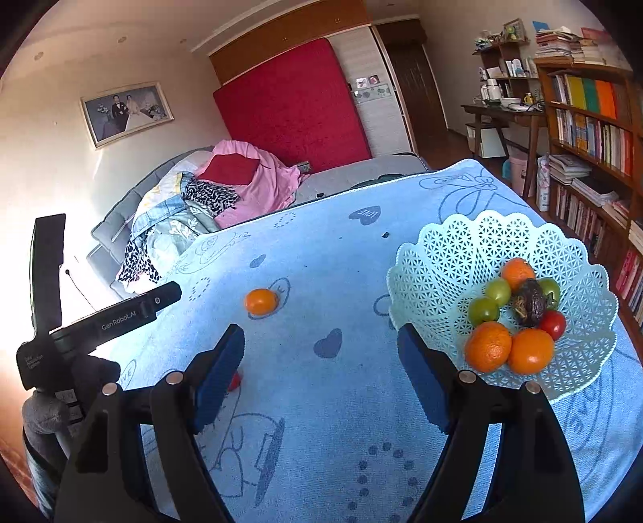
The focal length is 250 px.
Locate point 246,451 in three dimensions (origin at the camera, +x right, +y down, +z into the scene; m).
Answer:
(-0.065, 0.171, 0.171)

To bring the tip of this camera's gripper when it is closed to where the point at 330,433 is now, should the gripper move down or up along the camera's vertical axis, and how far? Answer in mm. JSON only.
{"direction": "down", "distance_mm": 103}

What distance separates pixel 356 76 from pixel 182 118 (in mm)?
2261

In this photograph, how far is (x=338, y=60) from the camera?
242.7 cm

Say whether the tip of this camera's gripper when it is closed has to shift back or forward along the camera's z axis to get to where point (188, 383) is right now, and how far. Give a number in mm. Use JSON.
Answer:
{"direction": "back", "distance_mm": 59}

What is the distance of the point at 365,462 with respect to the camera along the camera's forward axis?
0.14m

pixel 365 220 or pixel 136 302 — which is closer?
pixel 136 302

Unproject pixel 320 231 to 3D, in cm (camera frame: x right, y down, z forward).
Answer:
(0.3, -6.0, 45.7)

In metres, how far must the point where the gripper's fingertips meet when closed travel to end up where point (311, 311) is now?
0.17

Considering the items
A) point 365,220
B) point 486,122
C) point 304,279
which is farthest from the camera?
point 486,122

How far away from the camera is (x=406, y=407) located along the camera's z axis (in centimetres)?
16.4

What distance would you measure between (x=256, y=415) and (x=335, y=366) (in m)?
0.09

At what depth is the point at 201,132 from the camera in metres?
2.56

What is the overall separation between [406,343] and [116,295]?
1.96 meters

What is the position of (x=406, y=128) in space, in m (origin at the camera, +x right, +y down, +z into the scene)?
(1.203, -1.836, 2.858)

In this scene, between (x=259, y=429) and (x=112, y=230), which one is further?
(x=112, y=230)

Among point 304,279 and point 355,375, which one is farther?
point 304,279

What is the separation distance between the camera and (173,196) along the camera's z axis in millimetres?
1197

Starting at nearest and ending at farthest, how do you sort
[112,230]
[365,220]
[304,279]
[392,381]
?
1. [392,381]
2. [304,279]
3. [365,220]
4. [112,230]

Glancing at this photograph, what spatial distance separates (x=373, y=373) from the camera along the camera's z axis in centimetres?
20.3

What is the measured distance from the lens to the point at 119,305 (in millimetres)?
122

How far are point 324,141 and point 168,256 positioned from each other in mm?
2499

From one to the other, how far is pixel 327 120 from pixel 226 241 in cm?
273.9

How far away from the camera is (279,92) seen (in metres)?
2.60

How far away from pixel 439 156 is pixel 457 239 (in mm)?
3392

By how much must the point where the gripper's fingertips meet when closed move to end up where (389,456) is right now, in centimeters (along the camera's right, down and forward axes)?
(5.1, 10.5, 0.7)

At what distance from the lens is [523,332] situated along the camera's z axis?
133mm
